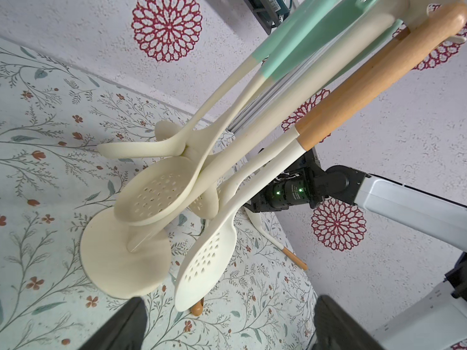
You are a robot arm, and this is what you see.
How long is a straight line from the fingertips to the wooden handle at [404, 53]?
7.4 inches.
